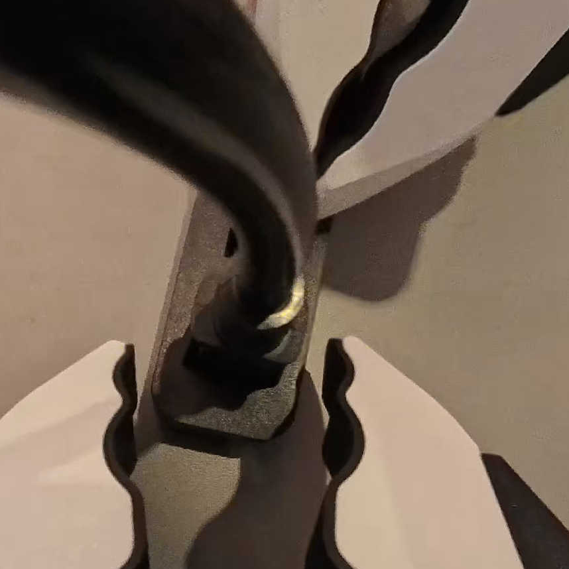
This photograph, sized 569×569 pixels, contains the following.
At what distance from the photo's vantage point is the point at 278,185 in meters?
0.065

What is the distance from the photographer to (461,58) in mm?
127

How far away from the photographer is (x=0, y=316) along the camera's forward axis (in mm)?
149

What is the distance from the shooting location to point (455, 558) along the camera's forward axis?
69 mm

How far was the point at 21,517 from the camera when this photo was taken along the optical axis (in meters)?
0.069

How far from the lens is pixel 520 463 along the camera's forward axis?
16.9 centimetres

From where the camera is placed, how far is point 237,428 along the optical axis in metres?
0.135
